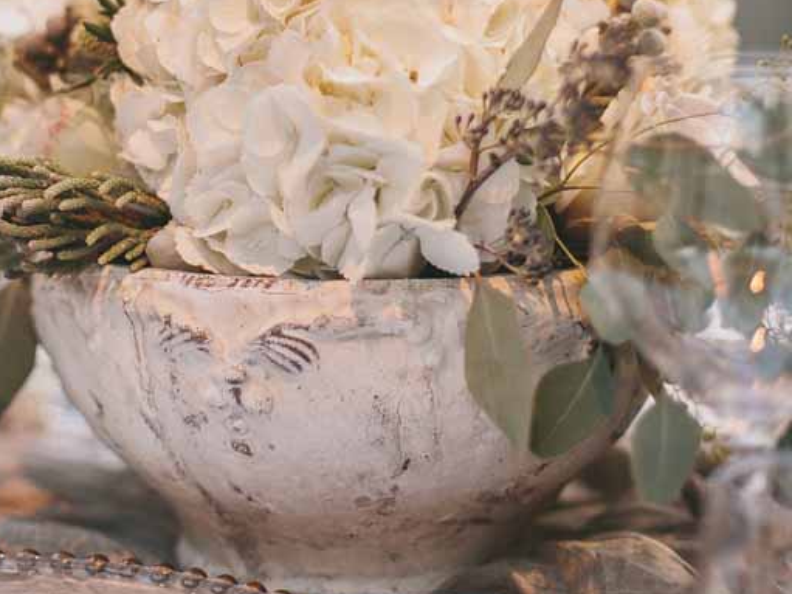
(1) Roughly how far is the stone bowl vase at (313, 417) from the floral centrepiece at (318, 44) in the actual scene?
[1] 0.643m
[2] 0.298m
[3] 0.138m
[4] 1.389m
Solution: 3
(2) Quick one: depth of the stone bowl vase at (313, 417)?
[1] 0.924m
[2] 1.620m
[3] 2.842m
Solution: 1
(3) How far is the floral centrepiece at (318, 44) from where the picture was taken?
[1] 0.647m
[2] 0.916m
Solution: 2
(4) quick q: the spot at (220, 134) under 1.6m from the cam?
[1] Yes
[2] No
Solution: 1
